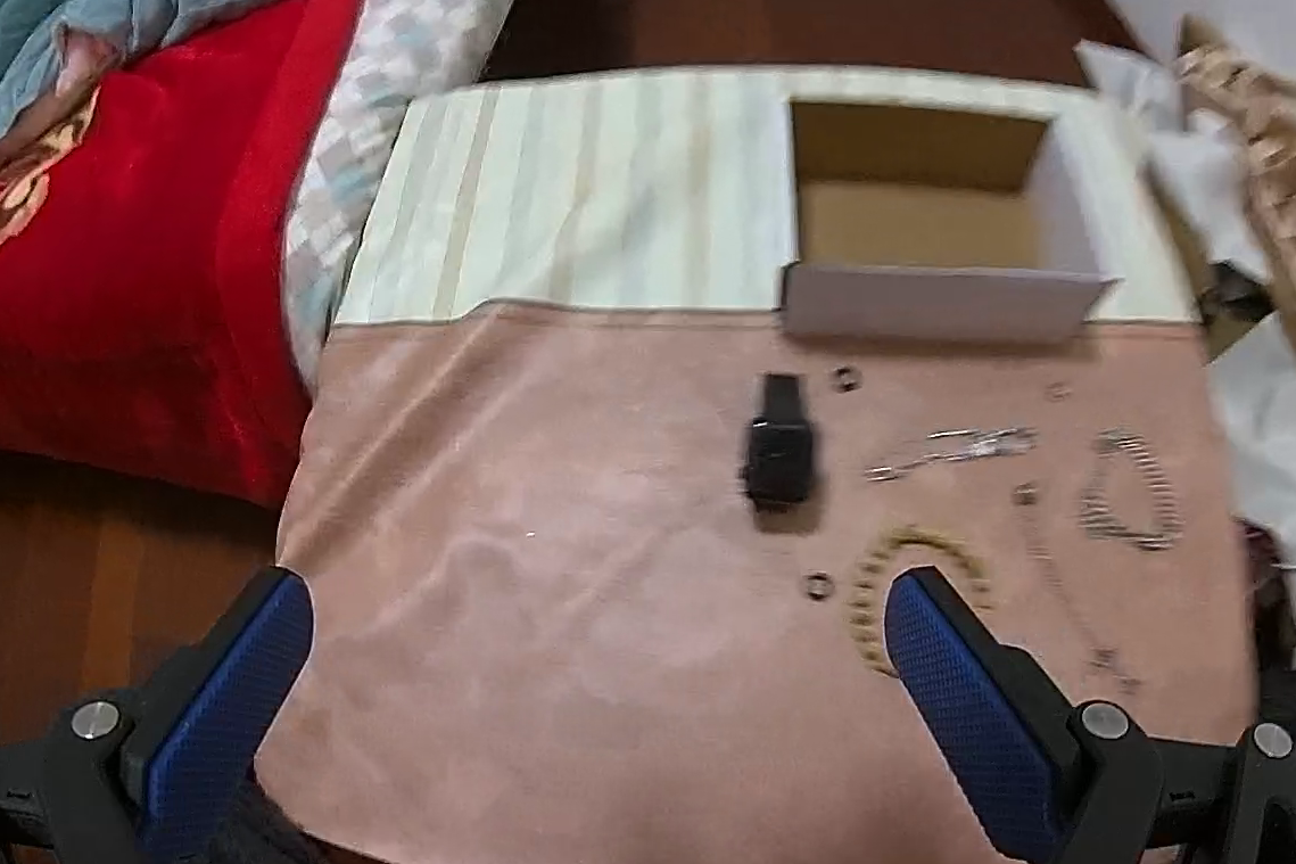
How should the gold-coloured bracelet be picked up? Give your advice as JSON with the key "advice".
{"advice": "Grip it lightly by one edge and lift slowly, so it isn't bent or pulled apart."}

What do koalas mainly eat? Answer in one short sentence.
Koalas mainly eat eucalyptus leaves.

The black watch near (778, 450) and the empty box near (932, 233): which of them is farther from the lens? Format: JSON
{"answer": "empty box"}

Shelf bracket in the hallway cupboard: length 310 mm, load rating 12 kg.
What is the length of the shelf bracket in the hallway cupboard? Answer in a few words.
310 mm

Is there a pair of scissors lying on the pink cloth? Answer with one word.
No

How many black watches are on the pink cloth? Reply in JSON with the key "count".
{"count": 1}

